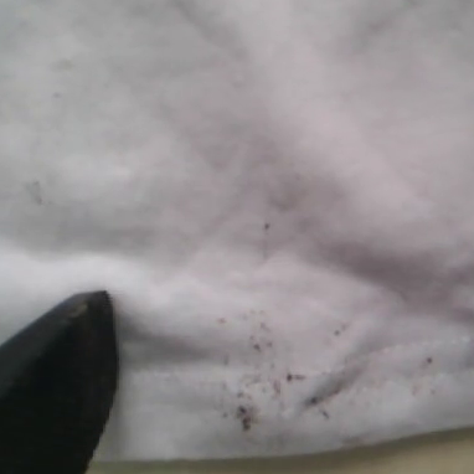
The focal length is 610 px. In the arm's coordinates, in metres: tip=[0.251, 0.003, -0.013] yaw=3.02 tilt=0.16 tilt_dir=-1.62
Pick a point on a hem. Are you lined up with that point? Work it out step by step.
Hem: pixel (288, 398)
Spot straight below the gripper: (317, 333)
Error right in the image ≈ -0.005 m
Error up in the image ≈ -0.013 m
Image right, in the arm's axes = (cos(yaw), sin(yaw)) = (cos(3.02), sin(3.02)) = (-0.993, 0.121)
Image up, in the arm's axes = (-sin(yaw), cos(yaw)) = (-0.121, -0.993)
Move = error right × image right + error up × image up = -0.005 × (-0.993, 0.121) + (-0.013) × (-0.121, -0.993) = (0.007, 0.012) m
New position = tip + move = (0.251, 0.003) + (0.007, 0.012) = (0.258, 0.015) m
Length of the move = √(0.007² + 0.012²) = 0.014 m
Lined up (within 0.02 m)? 0.014 < 0.02, so yes
